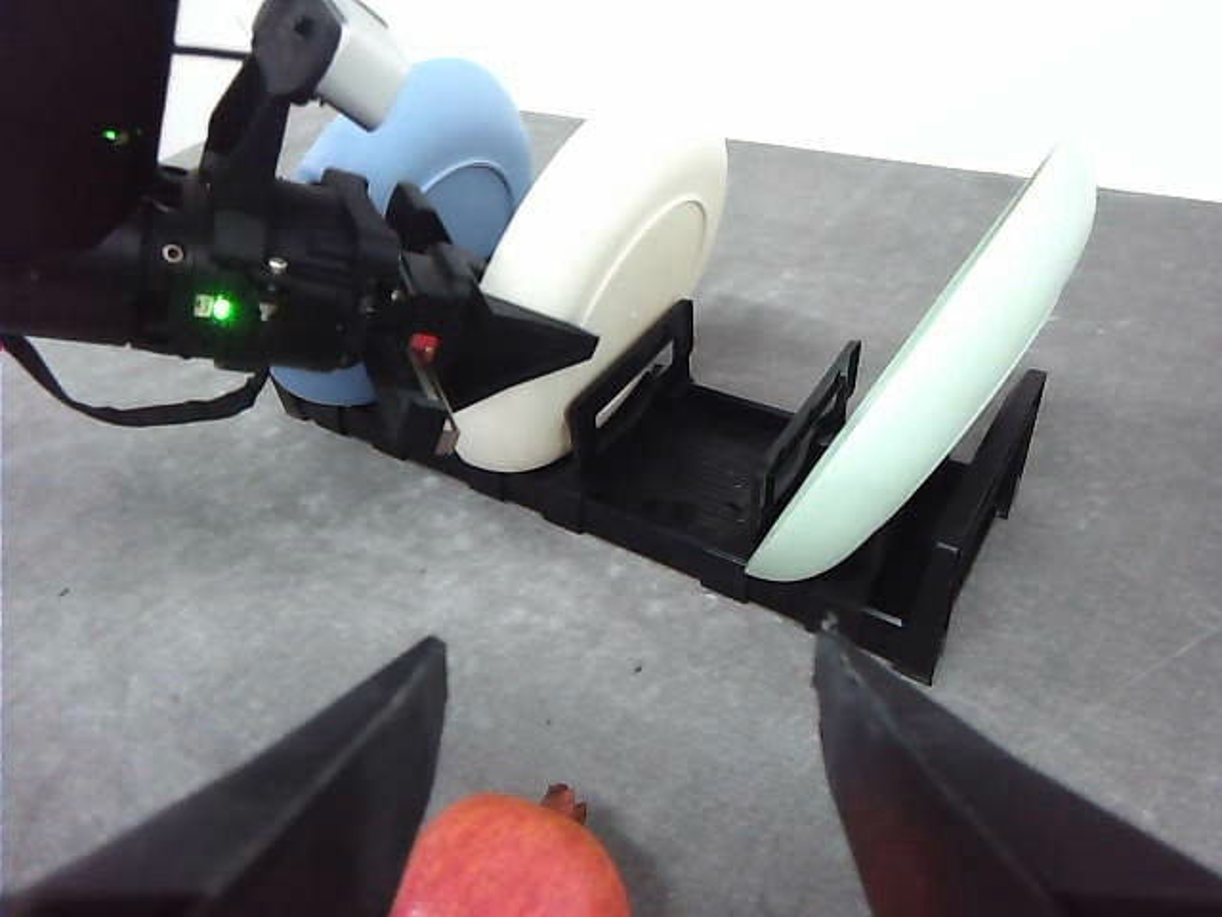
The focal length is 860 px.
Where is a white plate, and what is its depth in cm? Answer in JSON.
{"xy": [951, 363], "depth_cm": 24.8}
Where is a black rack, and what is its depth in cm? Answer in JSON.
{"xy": [690, 472], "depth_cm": 44.9}
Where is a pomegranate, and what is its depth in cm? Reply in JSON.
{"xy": [499, 854], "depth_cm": 24.3}
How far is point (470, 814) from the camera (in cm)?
25.5
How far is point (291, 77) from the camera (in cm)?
25.9
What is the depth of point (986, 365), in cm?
25.4
